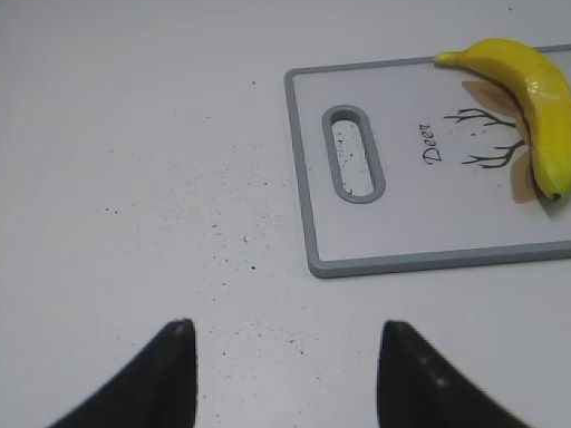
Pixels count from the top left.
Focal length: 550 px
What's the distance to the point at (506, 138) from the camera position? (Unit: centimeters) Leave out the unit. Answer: 45.2
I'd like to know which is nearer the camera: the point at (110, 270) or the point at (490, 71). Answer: point at (110, 270)
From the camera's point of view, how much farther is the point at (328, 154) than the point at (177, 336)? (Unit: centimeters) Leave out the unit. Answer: 35.0
